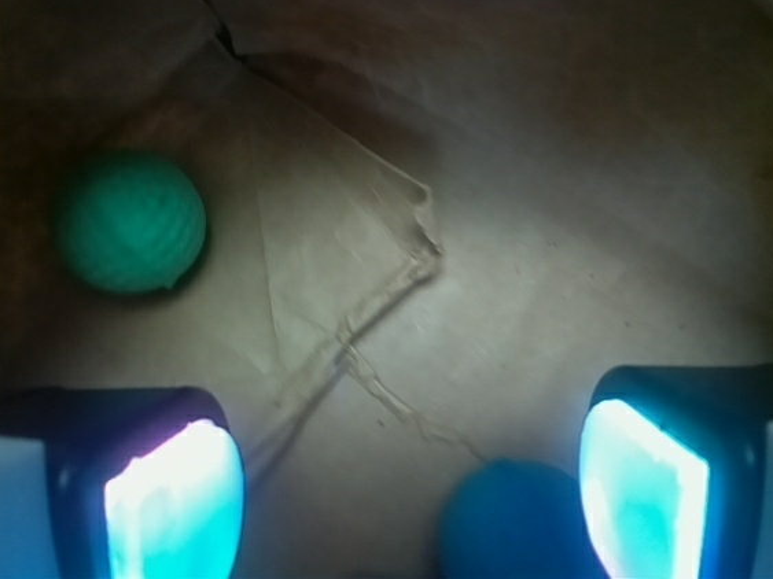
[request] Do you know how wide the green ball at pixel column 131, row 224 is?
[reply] 3.8 centimeters
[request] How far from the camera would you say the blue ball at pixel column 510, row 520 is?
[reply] 11.6 centimeters
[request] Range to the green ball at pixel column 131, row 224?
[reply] 11.3 centimeters
